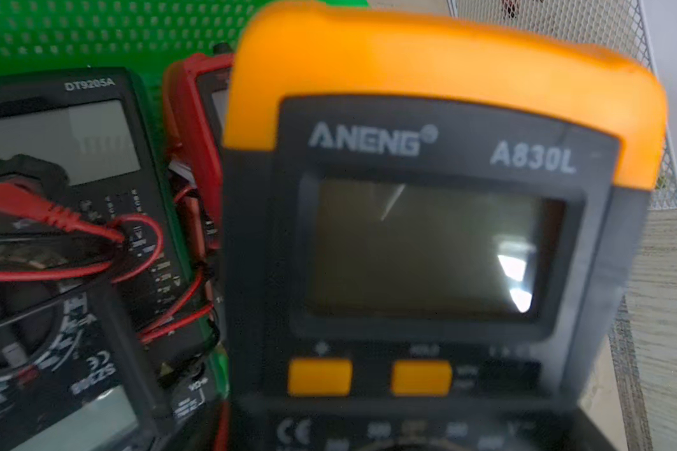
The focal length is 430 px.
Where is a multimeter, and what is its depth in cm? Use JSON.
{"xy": [443, 157], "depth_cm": 6.0}
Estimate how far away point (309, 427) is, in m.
0.067
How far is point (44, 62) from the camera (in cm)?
23.6
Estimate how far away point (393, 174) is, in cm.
6.0
